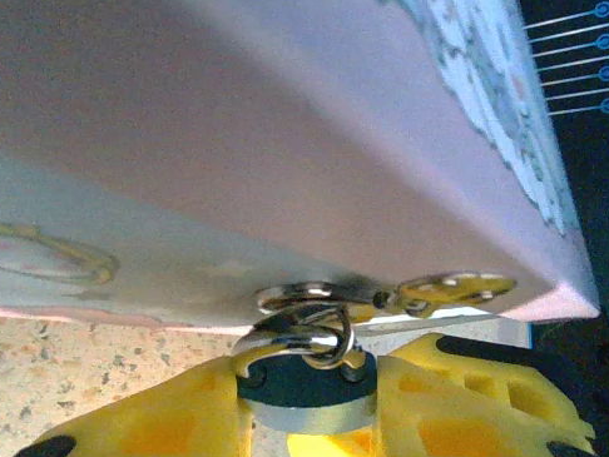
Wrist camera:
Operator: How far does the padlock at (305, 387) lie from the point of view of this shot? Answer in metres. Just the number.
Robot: 0.083
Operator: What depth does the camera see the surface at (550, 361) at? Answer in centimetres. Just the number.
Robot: 12.9
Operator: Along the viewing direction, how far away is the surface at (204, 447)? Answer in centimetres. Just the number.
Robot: 6.2
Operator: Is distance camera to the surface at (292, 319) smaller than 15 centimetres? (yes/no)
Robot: yes
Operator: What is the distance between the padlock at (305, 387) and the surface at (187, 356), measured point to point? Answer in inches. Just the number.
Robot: 2.7
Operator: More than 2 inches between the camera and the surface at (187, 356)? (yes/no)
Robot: yes
